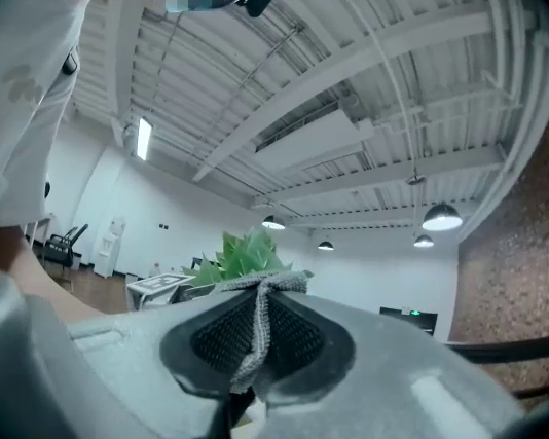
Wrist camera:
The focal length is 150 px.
Distance of the point at (259, 89) from the lens? Tell me briefly.

Maybe 4.6 feet.

Distance of the point at (318, 169) from the lens? Tell me briefly.

Maybe 8.8 feet.

Distance of the point at (288, 239) from the lens? Tell me briefly.

Maybe 18.5 feet.

Distance of the point at (206, 155) from the lens? Tell me briefly.

Maybe 9.4 feet.

Distance of the point at (369, 285) from the lens? Tell me briefly.

Maybe 14.9 feet.

Distance of the point at (377, 216) from the lens? Tell me briefly.

Maybe 12.1 feet.

